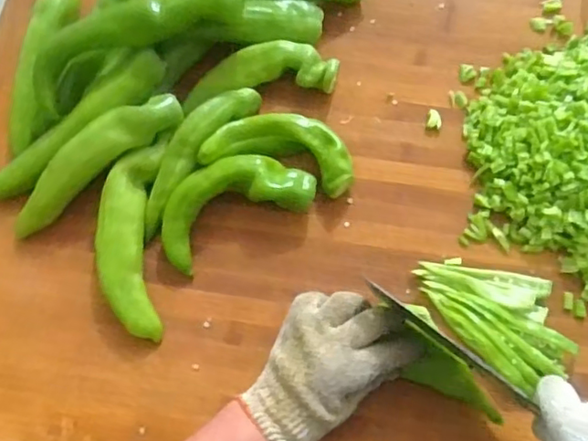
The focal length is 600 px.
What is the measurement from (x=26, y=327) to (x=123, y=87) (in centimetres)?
23.9

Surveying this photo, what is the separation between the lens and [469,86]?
0.585 meters

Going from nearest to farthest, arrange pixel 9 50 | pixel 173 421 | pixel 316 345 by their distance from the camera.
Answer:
pixel 316 345 < pixel 173 421 < pixel 9 50

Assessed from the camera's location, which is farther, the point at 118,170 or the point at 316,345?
the point at 118,170

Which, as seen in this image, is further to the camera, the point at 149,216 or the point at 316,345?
the point at 149,216

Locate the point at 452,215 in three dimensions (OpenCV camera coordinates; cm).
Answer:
(14.9, -0.4, 55.4)

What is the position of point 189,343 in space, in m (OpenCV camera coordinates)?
(-0.093, 0.111, 0.545)

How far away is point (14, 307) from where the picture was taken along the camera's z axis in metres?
0.575

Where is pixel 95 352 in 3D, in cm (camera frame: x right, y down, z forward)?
(-17.6, 11.8, 54.7)

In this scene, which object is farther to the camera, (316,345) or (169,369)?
(169,369)

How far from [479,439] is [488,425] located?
0.045 feet

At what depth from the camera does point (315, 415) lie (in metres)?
0.457

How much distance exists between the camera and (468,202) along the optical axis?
0.555 m

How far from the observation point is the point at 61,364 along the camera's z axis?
548 mm

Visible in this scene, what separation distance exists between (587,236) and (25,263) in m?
0.521

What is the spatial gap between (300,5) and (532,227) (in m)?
0.314

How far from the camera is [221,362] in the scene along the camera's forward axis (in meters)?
0.539

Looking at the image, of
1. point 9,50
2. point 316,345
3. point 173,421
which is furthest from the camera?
point 9,50

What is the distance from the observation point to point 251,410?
47.1 centimetres

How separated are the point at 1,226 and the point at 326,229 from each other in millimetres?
316

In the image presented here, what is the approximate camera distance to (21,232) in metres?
0.586

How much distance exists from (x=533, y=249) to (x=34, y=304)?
0.464m

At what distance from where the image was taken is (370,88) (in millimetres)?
603
